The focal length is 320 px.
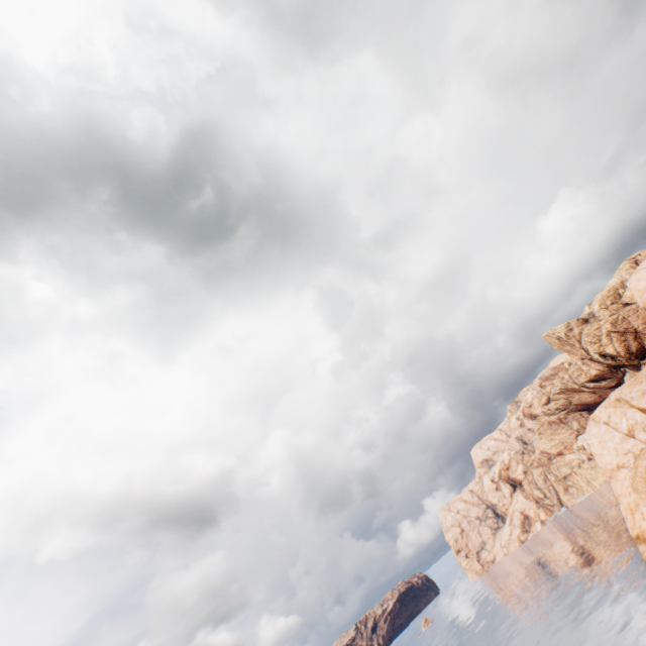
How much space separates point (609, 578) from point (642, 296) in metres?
50.9

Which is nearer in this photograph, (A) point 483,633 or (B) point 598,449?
(B) point 598,449

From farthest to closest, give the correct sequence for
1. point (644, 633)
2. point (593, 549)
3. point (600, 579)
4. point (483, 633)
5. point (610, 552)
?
point (483, 633), point (593, 549), point (610, 552), point (600, 579), point (644, 633)

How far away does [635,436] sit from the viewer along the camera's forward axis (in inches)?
1503

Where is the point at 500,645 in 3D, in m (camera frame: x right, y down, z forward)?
(36.06, 65.65, 65.75)

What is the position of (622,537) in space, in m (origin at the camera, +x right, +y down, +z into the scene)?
(61.21, 43.87, 66.06)

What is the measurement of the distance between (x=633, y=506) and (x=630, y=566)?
97.1 ft

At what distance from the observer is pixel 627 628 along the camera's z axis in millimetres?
42188

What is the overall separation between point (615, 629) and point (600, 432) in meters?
27.3

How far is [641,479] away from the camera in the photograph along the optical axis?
36.6m

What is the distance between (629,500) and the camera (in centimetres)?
3844

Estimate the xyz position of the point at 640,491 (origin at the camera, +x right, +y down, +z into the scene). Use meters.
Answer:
(36.39, 19.27, 37.03)

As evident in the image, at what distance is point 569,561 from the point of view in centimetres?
7606

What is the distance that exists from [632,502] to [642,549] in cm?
484

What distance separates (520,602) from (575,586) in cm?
2169

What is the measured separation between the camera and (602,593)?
54000 millimetres

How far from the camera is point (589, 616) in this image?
5075 centimetres

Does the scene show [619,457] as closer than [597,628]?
Yes

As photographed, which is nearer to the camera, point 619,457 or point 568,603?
point 619,457

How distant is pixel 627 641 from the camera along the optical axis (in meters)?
40.2

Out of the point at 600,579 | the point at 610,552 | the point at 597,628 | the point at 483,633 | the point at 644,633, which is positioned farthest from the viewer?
the point at 483,633

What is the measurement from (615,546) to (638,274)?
2286 inches

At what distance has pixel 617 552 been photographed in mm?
62031
